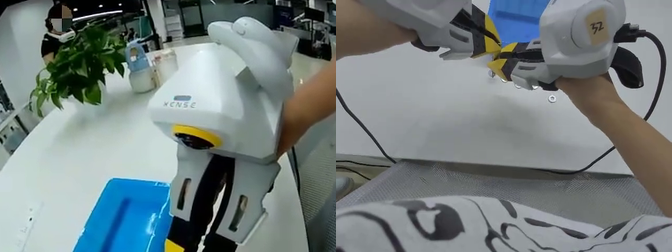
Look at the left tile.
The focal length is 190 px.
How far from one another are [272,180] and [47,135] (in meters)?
0.895

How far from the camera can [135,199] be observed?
305 millimetres

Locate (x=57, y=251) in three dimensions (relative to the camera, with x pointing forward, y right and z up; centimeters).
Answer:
(26.1, -23.4, -23.0)

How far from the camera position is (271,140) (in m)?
0.094

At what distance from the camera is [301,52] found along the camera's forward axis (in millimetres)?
3251

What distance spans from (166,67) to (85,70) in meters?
0.310

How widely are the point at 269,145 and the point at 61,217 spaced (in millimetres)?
424

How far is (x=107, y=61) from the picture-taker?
0.596 meters

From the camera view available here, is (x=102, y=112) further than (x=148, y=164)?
Yes

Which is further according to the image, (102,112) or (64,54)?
(102,112)

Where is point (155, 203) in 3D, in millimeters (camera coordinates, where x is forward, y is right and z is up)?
(293, -22, -130)

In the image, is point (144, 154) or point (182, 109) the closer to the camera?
point (182, 109)

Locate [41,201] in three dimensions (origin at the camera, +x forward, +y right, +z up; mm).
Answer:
(391, -349, -179)

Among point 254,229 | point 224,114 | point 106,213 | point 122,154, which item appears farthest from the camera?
point 122,154

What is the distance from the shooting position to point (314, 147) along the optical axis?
10.45 inches

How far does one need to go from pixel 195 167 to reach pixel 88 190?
0.327 metres

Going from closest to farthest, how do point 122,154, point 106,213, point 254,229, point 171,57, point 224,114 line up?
point 224,114
point 254,229
point 106,213
point 122,154
point 171,57

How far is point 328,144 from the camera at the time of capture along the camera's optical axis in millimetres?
236

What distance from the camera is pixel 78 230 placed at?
0.969 feet

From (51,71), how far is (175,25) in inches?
210.95

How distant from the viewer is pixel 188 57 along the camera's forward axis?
110.0cm

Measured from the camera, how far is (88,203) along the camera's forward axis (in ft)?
1.142

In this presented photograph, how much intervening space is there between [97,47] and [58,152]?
38.4 cm
